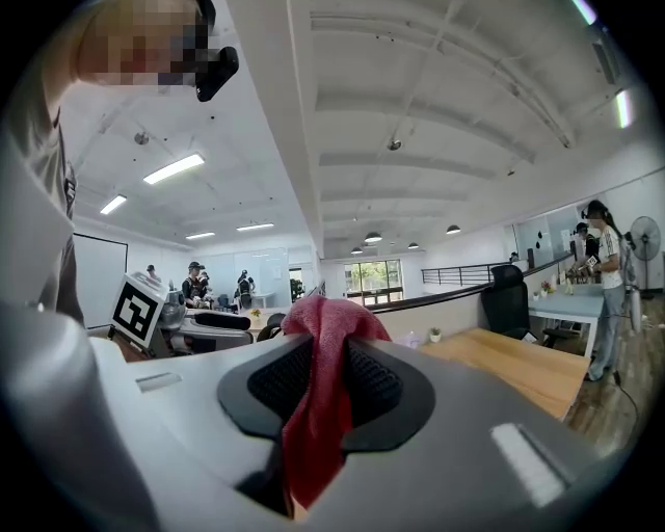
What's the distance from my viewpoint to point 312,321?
10.3 cm.
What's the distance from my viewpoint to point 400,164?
321.5 cm.
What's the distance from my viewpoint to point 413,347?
59.2 cm.
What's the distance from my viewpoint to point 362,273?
753.6 cm.
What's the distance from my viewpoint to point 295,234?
570.3 cm.
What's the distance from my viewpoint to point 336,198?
459.6 cm.
